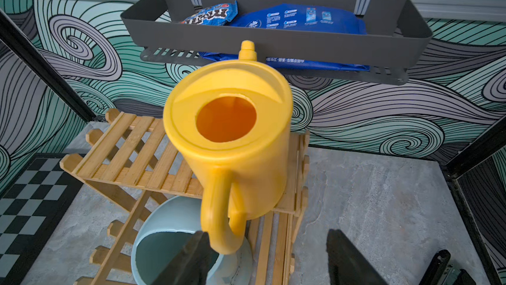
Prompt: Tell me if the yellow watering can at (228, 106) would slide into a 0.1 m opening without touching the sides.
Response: yes

